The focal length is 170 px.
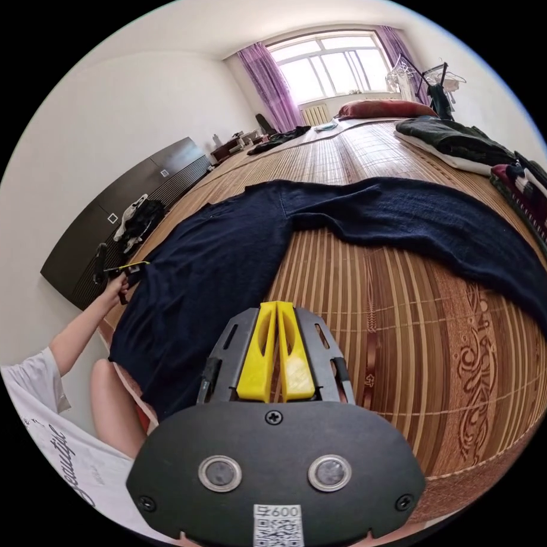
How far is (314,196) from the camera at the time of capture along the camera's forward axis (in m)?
0.359

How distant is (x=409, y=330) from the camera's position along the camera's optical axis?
11.8cm

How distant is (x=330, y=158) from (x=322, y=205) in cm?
37.1

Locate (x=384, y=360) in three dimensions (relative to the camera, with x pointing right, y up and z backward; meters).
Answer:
(0.103, -0.080, -0.121)

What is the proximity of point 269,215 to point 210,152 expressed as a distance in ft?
9.042

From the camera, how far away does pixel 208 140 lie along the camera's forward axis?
2142mm

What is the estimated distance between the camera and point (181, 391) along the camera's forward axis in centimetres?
18.7

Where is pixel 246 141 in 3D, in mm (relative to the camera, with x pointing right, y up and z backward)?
(-444, 2102, -2193)

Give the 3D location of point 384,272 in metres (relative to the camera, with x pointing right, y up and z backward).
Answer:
(0.132, 0.002, -0.173)

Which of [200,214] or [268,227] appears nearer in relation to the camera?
[268,227]

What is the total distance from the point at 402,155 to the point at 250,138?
295.0 centimetres

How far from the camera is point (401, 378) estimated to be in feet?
0.327

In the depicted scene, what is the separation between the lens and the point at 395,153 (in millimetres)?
305

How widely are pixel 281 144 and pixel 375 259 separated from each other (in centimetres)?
129.3

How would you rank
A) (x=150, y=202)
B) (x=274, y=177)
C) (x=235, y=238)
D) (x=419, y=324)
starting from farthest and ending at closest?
(x=150, y=202) → (x=274, y=177) → (x=235, y=238) → (x=419, y=324)

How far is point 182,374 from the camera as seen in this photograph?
206 mm

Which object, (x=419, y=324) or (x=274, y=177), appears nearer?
(x=419, y=324)

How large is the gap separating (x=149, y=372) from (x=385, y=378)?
380 mm

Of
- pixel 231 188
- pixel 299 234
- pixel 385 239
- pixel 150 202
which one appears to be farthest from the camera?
pixel 150 202

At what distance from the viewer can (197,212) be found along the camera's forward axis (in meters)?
0.682

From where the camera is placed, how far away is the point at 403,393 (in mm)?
90

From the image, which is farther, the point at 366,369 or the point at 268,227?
the point at 268,227

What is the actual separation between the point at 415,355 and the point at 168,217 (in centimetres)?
134.9
